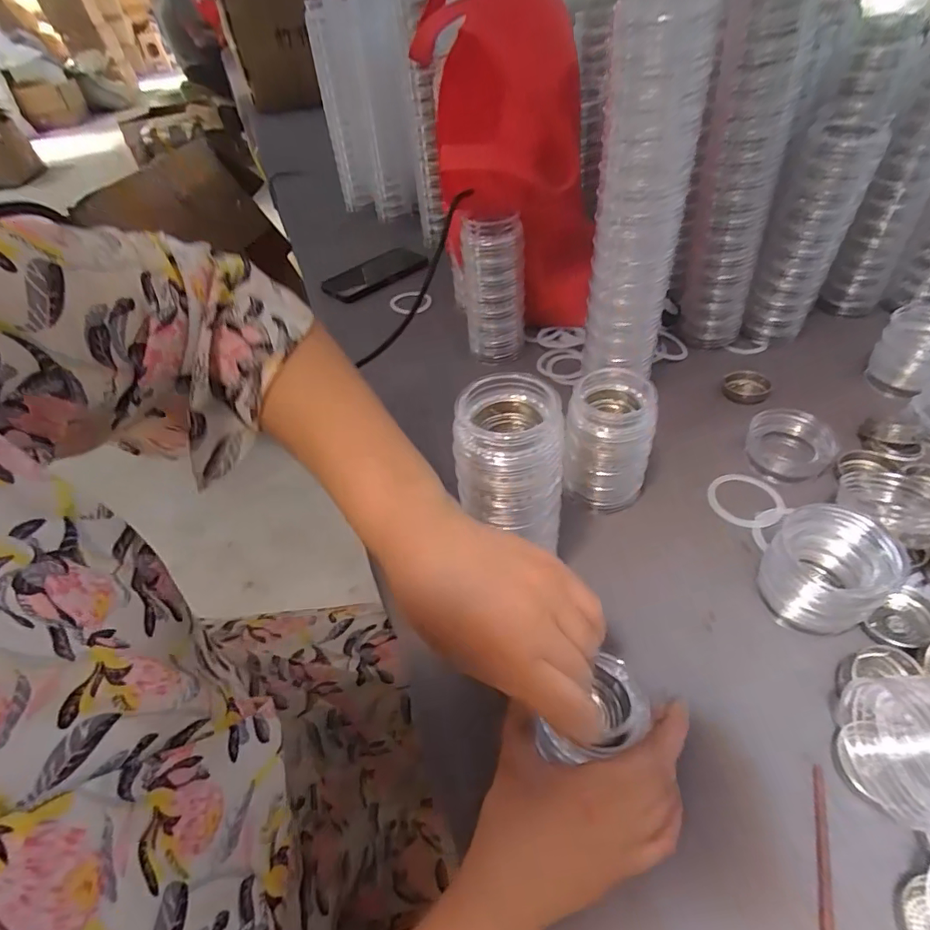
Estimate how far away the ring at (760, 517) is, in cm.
43.8
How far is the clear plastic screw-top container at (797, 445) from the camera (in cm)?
46.1
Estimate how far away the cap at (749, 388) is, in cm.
53.8
